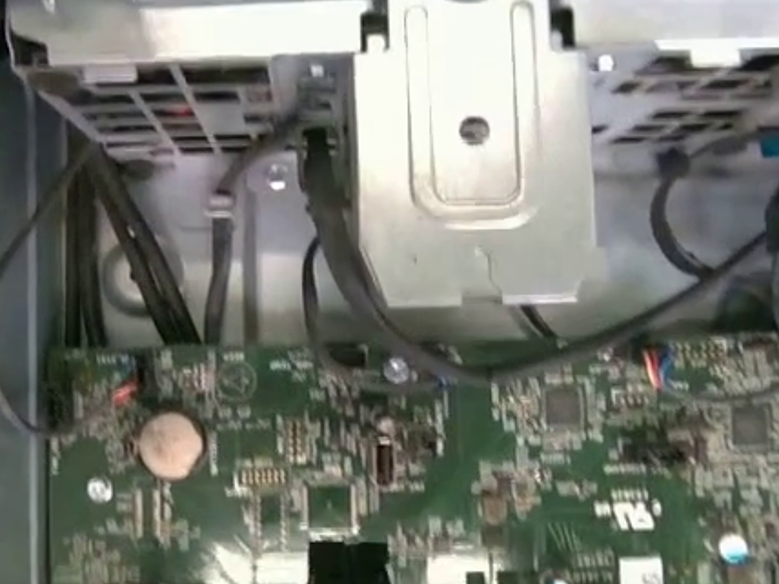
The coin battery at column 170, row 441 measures 2.1 centimetres across.
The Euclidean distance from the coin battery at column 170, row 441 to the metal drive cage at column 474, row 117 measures 13.3 centimetres.
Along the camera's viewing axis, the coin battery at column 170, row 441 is 22.1 centimetres out.
